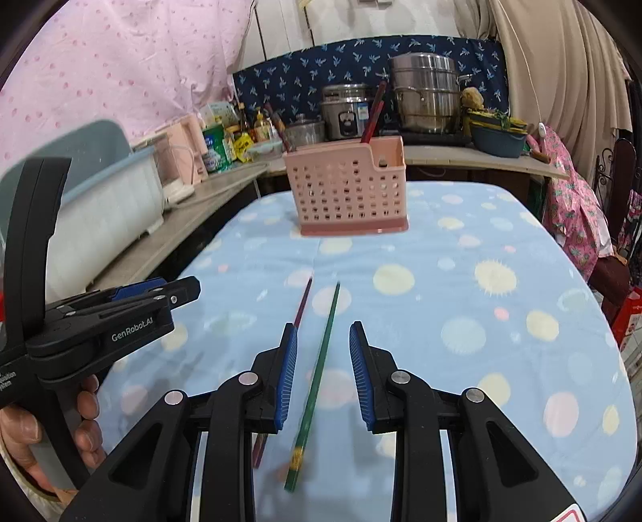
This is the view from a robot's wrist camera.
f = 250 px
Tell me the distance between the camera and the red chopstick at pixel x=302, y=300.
About 30.3 cm

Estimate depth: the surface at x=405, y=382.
About 7.2 cm

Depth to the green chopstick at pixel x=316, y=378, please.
About 21.6 cm

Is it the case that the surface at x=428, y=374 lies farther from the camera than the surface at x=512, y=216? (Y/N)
N

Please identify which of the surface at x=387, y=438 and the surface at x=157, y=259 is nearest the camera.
The surface at x=387, y=438

